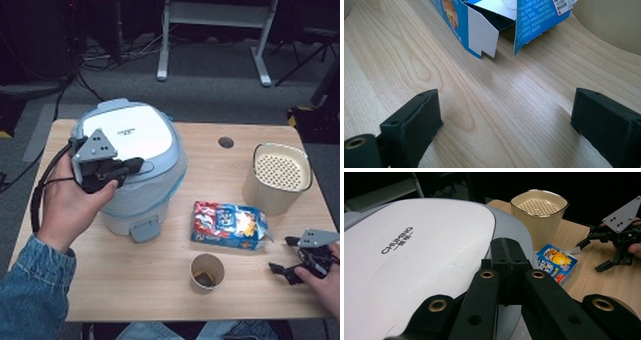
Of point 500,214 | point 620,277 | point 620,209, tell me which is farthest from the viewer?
point 620,277

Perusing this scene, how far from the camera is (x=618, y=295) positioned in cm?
36.1

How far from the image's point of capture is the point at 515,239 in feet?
0.428

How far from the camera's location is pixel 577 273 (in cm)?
40.9

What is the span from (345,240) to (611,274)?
1.737 ft

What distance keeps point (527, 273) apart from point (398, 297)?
0.252 ft

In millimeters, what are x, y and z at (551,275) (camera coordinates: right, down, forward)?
(140, 45, 359)

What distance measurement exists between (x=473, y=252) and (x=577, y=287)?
0.359 metres

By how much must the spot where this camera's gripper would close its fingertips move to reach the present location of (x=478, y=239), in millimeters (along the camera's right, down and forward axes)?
(-21, -16, 17)

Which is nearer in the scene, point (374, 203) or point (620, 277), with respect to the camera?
point (620, 277)

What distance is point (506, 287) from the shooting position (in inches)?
3.44

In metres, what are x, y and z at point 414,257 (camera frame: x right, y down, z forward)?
(-0.057, 0.001, 0.112)

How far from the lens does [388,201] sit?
5.639 ft

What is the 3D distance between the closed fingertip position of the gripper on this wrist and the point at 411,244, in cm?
8.0

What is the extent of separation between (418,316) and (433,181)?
2498mm

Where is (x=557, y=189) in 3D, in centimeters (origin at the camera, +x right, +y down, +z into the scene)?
(43.5, -44.6, 100.4)

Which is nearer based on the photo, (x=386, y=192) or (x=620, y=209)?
(x=620, y=209)

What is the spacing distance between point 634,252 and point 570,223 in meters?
0.250

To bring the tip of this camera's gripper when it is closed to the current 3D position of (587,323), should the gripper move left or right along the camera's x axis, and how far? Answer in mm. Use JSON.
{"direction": "right", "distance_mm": 21}

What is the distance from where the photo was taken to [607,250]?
465mm

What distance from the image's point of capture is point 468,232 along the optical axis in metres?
0.139

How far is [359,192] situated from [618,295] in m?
2.262

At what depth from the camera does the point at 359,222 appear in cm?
16.9

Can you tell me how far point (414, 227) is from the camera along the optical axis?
0.502ft

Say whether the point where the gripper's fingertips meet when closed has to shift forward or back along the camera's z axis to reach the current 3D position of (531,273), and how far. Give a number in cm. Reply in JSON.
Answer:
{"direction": "back", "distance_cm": 3.2}

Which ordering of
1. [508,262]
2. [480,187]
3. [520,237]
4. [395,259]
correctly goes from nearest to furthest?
[508,262] < [395,259] < [520,237] < [480,187]

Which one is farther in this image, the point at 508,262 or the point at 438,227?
the point at 438,227
